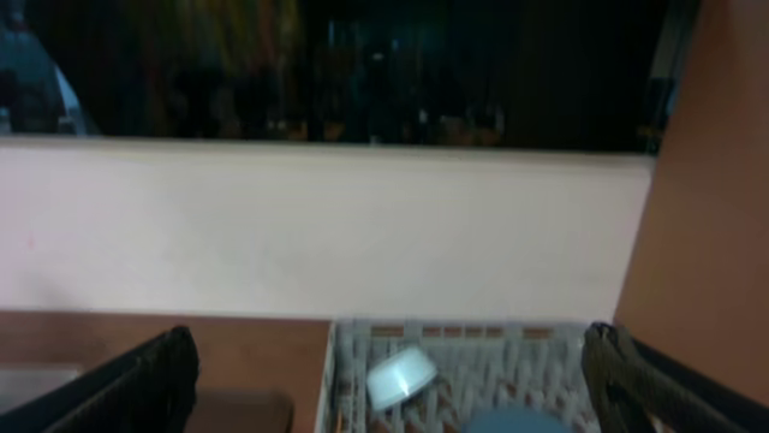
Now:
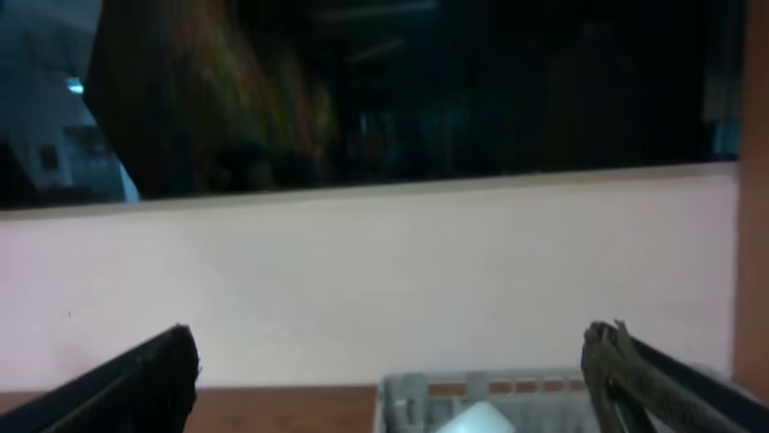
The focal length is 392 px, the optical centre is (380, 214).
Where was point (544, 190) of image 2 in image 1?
[492, 166]
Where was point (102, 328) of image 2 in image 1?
[65, 258]
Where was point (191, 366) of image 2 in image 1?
on the gripper
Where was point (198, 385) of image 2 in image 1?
[164, 312]
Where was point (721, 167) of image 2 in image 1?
[642, 160]
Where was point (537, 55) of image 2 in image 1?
[505, 37]
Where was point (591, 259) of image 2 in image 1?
[523, 228]
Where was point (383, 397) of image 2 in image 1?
[334, 338]
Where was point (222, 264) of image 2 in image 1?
[187, 206]
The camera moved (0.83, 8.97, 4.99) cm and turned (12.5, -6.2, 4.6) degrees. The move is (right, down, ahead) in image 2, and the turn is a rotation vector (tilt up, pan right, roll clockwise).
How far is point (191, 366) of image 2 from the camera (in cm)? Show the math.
Same point in image 1: it moves with the camera, so can't triangulate
Depth by eye ≈ 9.4 cm
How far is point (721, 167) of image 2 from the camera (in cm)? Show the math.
Same point in image 1: (642, 160)
Lens distortion: small
With the camera's turn undone = (642, 160) rotated by (-12.5, 6.2, -4.6) degrees = (702, 221)
Shift in y = 221 − 167 = 54 px
Pixels from centre = 221 − 214 = 7 px
Depth = (focal length × move down − pixels from centre × move ahead) / shift = (392 × 8.97 − 7 × 4.99) / 54 = (3516.24 − 34.93) / 54 = 3481.31 / 54 = 64.5 cm
